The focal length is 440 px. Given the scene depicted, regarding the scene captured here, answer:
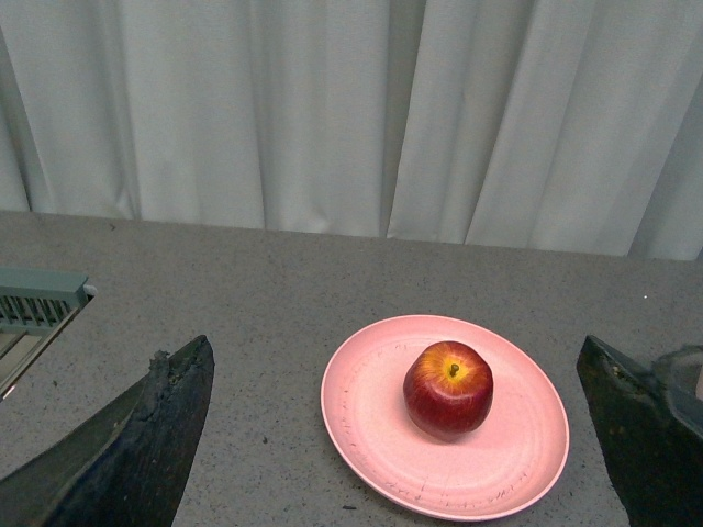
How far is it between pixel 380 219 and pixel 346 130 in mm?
158

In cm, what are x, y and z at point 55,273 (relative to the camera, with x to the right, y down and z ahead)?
(-40.4, 0.5, 59.5)

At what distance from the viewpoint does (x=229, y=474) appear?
0.367 m

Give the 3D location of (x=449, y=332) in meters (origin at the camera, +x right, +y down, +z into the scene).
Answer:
(0.113, 0.070, 0.500)

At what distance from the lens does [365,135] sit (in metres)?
0.636

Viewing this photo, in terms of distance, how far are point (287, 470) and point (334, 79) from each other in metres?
0.486

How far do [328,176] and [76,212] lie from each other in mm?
444

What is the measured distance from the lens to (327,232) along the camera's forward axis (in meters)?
0.738

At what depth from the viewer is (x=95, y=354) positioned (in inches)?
18.88

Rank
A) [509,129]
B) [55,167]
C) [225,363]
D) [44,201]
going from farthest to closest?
[44,201]
[55,167]
[509,129]
[225,363]

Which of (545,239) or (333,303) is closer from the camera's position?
(333,303)

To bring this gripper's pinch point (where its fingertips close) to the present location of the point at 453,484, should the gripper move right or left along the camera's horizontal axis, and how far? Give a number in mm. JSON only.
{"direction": "right", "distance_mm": 75}

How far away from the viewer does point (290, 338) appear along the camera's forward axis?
512mm

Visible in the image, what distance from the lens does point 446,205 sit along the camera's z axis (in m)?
0.696

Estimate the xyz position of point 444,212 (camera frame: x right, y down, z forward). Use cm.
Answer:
(15.0, -9.3, 70.3)

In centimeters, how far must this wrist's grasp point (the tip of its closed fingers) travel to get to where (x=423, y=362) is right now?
29.5

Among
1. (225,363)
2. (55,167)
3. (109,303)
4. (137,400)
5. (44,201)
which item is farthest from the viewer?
(44,201)

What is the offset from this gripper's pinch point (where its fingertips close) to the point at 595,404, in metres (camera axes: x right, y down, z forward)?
(0.042, 0.010, -0.010)

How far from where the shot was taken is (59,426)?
1.313ft

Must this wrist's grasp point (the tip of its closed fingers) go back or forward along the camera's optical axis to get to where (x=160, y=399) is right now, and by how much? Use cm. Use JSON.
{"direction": "back", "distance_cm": 2.6}

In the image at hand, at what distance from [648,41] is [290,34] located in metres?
0.453

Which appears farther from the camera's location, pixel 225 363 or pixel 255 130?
pixel 255 130

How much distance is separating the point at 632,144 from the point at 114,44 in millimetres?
735

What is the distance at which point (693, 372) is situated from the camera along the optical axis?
49.8 cm

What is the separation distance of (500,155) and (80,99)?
614mm

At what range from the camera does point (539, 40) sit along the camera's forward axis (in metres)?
0.538

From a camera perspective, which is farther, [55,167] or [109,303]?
[55,167]
